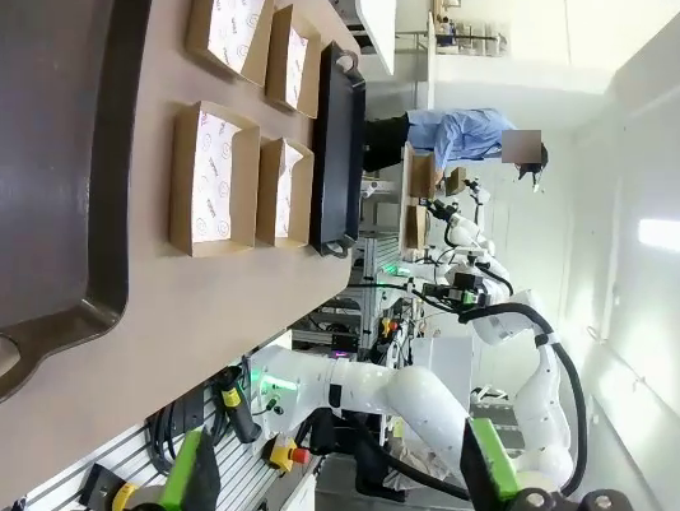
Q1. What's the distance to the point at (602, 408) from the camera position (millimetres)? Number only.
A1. 3468

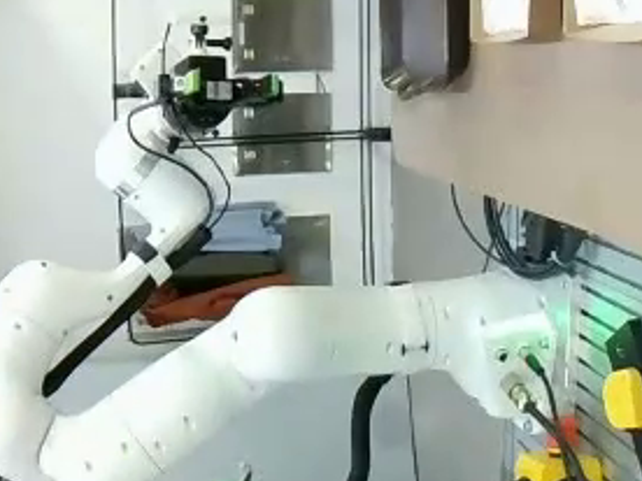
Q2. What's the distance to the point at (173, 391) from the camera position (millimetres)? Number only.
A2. 952

